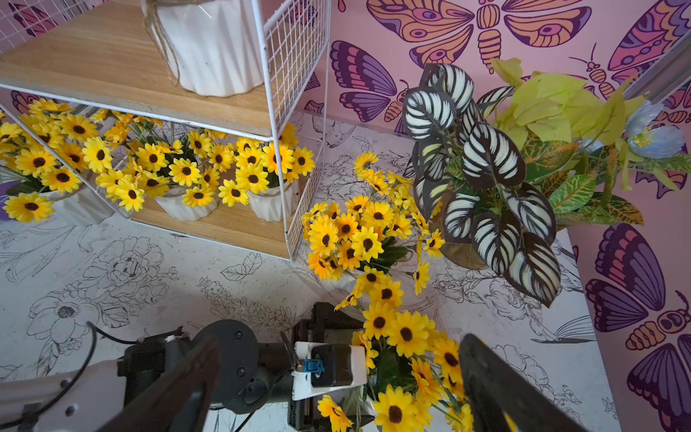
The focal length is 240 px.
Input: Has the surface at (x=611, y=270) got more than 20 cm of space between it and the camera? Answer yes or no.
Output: yes
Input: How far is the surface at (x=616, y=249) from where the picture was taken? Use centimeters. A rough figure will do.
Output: 42
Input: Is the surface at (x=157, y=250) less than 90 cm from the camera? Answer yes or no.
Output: yes
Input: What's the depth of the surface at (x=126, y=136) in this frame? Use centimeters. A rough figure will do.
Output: 33
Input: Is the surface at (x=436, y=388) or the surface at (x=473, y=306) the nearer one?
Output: surface at (x=436, y=388)
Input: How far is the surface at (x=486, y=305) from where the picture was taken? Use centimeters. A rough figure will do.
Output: 40
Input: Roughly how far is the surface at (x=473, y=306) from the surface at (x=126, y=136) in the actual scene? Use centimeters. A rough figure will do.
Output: 57
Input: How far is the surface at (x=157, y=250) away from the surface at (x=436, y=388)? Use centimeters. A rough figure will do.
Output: 45
